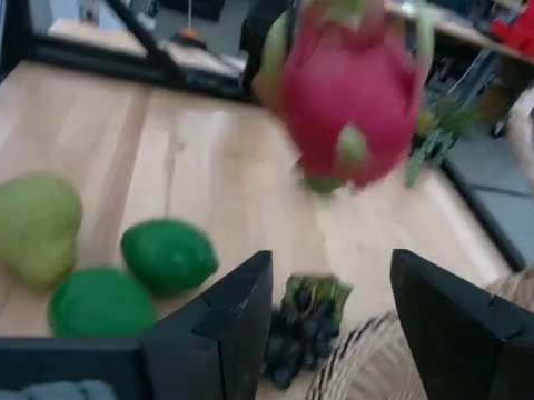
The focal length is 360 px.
(1) Tell me if the pear seen at (26, 215) is further right than the fingers. True or false?
Solution: False
(2) fingertips to the pear seen at (26, 215), forward component along the gripper's axis only? Tell me briefly.
Solution: 6.3 inches ahead.
